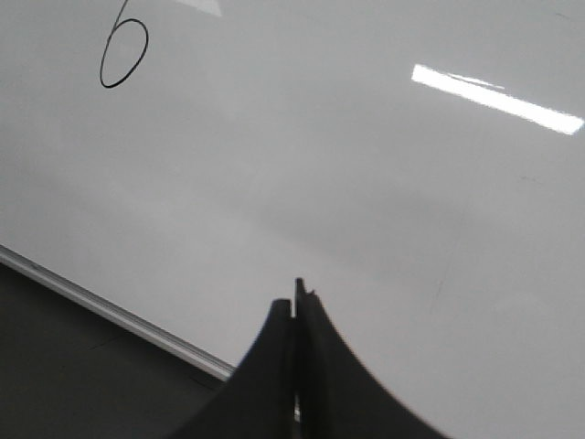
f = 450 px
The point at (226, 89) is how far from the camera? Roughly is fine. 36 centimeters
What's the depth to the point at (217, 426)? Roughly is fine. 6 centimeters
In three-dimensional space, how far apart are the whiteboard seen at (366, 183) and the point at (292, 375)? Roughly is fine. 27 centimeters
